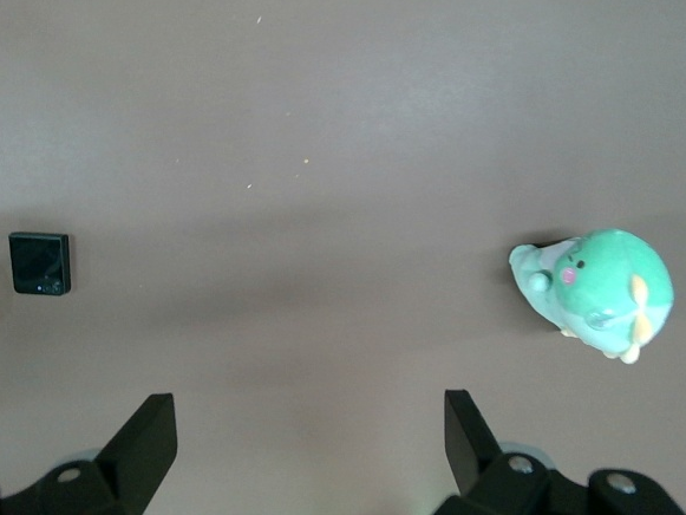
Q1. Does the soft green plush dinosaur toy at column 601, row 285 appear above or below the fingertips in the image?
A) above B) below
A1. A

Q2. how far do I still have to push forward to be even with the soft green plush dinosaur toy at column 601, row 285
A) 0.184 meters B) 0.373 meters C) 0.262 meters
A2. C

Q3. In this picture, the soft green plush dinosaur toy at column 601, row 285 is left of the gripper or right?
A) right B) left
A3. A

